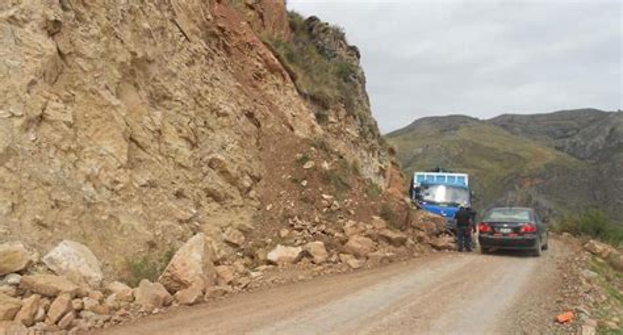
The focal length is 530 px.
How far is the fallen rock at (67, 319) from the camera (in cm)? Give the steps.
Edge pixels: (75, 312), (60, 328)
Actual size ~ 28.7 cm
Size in pixels = sqrt((75 - 60)**2 + (328 - 312)**2) = 22 px
Depth = focal length * actual size / size in pixels = 530 * 28.7 / 22 = 691.4 cm
